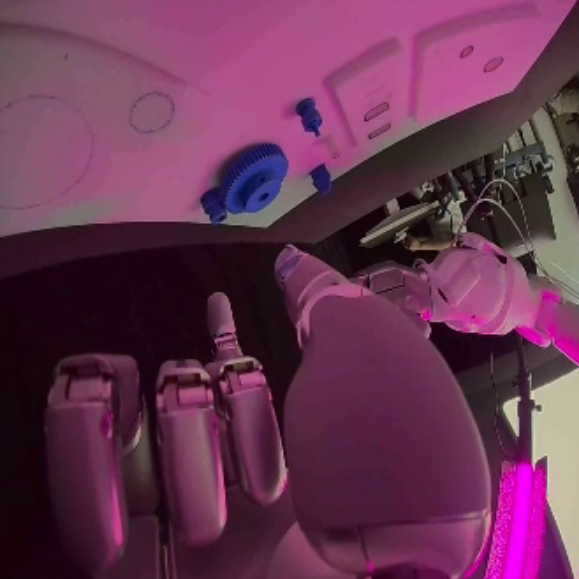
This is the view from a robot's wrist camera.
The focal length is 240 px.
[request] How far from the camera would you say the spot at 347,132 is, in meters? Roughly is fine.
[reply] 0.22 m
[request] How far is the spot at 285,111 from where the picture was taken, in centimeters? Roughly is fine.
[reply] 16 cm
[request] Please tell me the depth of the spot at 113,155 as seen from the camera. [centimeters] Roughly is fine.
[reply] 11 cm
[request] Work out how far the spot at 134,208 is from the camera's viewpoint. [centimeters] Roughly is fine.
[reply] 17 cm
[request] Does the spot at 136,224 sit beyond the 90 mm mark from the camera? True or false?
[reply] true
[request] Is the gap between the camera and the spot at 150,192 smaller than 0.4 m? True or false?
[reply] true
